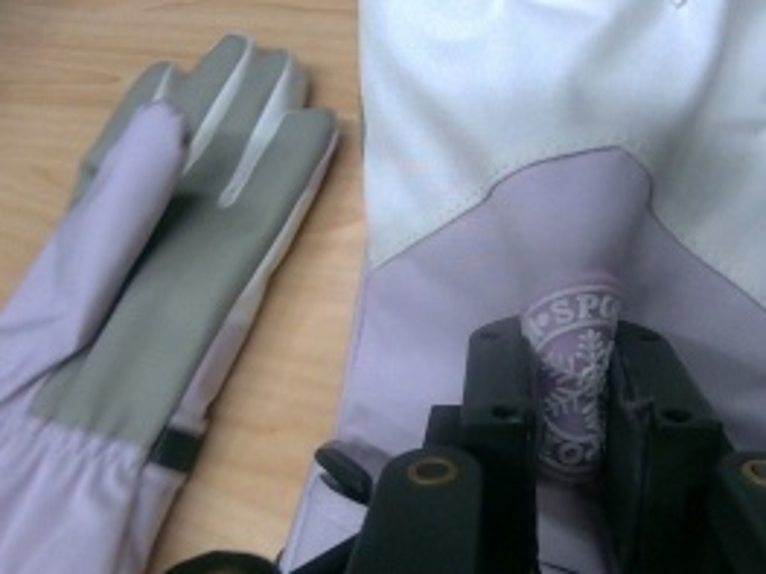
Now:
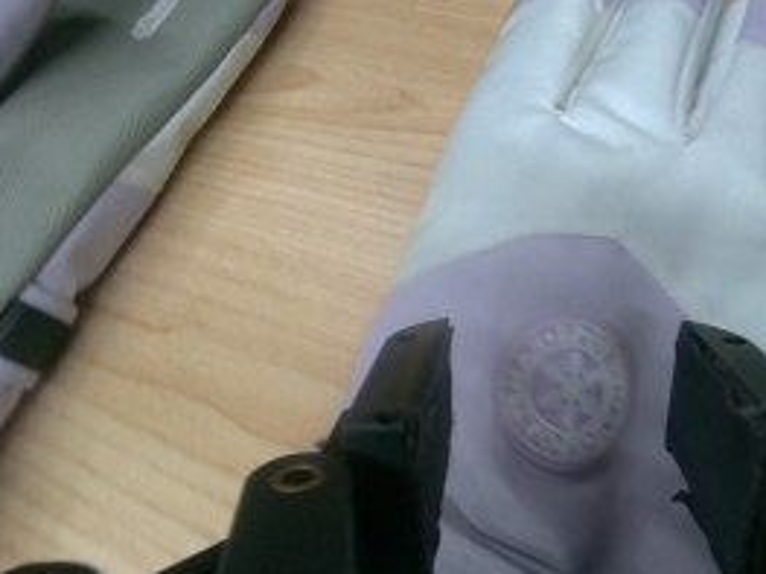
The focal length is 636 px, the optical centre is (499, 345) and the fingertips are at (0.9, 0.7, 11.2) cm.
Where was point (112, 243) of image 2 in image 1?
[224, 368]
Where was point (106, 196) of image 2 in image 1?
[219, 335]
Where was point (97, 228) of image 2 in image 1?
[216, 360]
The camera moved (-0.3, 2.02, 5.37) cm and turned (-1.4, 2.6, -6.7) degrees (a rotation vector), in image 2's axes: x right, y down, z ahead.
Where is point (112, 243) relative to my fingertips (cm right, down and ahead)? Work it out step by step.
Match in image 1: (224, 368)
Lens distortion: small
Corrected for the turn = (224, 368) rotated by (1.4, -2.6, 6.7) degrees = (189, 318)
Shift in x = 189 - 112 = 77 px
Pixels from centre = 189 - 499 = -310 px
Depth = (focal length * move right - pixels from centre * move ahead) / shift = (636 * (-0.3) - (-310) * 5.37) / 77 = (-190.8 - (-1664.7)) / 77 = 1473.9 / 77 = 19.1 cm
Right of the camera: about -11.8 cm
Down from the camera: about -3.1 cm
From the fingertips = (right, down, depth) - fingertips = (-11.8, -3.1, 19.1) - (0.9, 0.7, 11.2) = (-12.7, -3.8, 7.9) cm
Between the fingers? no
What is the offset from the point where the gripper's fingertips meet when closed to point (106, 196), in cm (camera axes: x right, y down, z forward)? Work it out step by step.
Match in image 1: (219, 335)
Lens distortion: small
Corrected for the turn = (219, 335) rotated by (1.4, -2.6, 6.7) degrees = (188, 284)
Shift in y = 284 - 196 = 88 px
Pixels from centre = 284 - 345 = -61 px
Depth = (focal length * move down - pixels from centre * move ahead) / shift = (636 * 2.02 - (-61) * 5.37) / 88 = (1284.72 - (-327.57)) / 88 = 1612.29 / 88 = 18.3 cm
Right of the camera: about -11.5 cm
Down from the camera: about -4.3 cm
From the fingertips = (right, down, depth) - fingertips = (-11.5, -4.3, 18.3) - (0.9, 0.7, 11.2) = (-12.4, -5.0, 7.1) cm
Between the fingers? no
